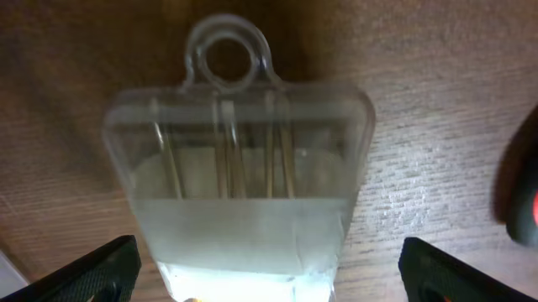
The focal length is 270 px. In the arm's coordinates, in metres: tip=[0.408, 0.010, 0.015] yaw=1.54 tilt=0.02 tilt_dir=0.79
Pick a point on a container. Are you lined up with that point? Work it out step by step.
Container: pixel (227, 202)
Spot straight below the gripper: (265, 250)
Error right in the picture ~ -0.010 m
Error up in the picture ~ 0.029 m
Picture right, in the arm's axes = (cos(yaw), sin(yaw)) = (cos(1.54), sin(1.54)) = (0.031, 1.000)
Picture up, in the arm's axes = (-sin(yaw), cos(yaw)) = (-1.000, 0.031)
Move = error right * picture right + error up * picture up = -0.010 * (0.031, 1.000) + 0.029 * (-1.000, 0.031) = (-0.029, -0.009) m
Target = tip + move = (0.408, 0.010) + (-0.029, -0.009) = (0.379, 0.001) m
Length of the move = sqrt((-0.029)**2 + (-0.009)**2) = 0.030 m
Lined up (within 0.02 m)? 0.030 >= 0.02, so no
